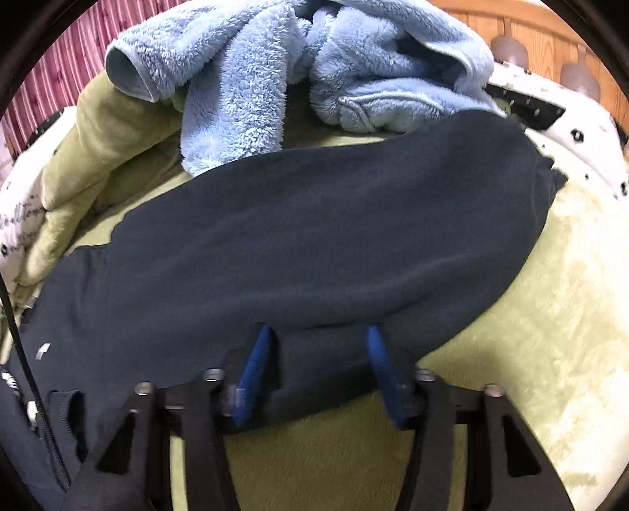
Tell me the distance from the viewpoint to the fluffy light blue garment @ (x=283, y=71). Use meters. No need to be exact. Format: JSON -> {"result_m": 0.16}
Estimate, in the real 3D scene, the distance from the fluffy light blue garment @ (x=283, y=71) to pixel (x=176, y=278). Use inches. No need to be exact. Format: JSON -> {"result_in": 7}
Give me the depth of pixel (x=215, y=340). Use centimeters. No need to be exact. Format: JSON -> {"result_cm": 11}
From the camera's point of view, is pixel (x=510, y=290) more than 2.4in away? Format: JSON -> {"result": true}
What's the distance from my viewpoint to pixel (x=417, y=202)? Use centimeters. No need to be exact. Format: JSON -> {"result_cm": 15}
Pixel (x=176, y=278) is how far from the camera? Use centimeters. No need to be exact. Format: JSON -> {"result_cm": 13}
